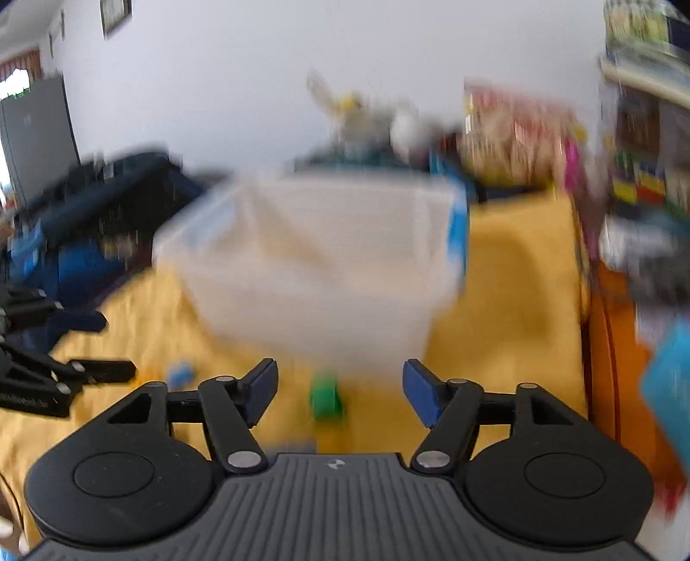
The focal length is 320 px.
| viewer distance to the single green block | 245 mm |
